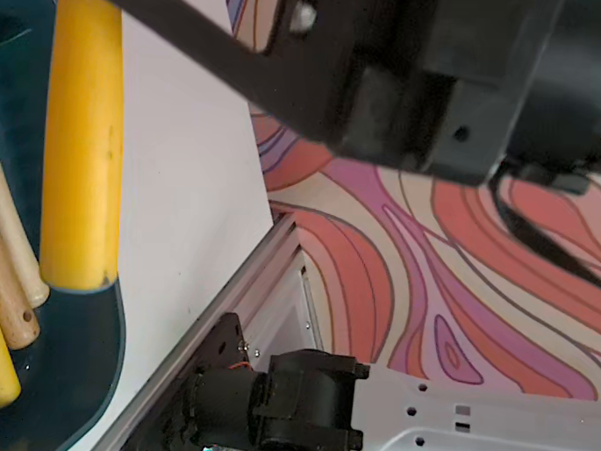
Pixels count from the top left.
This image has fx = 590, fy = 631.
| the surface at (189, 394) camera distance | 49.2 cm |
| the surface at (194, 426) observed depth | 49.2 cm |
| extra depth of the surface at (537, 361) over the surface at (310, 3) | 61.3 cm |
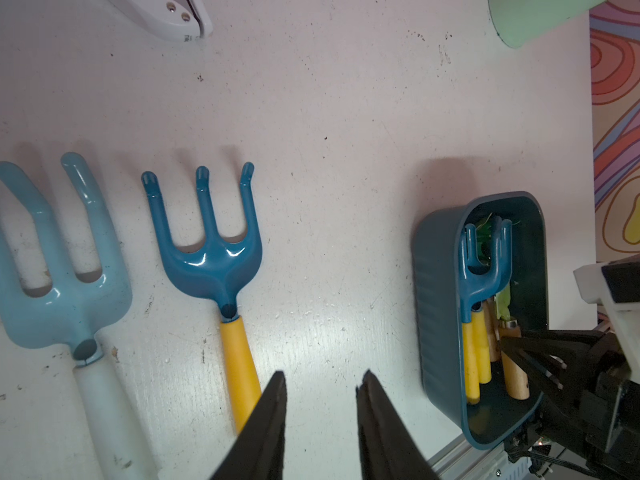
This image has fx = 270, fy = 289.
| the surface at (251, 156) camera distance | 22.0 cm |
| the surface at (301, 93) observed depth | 23.8 cm |
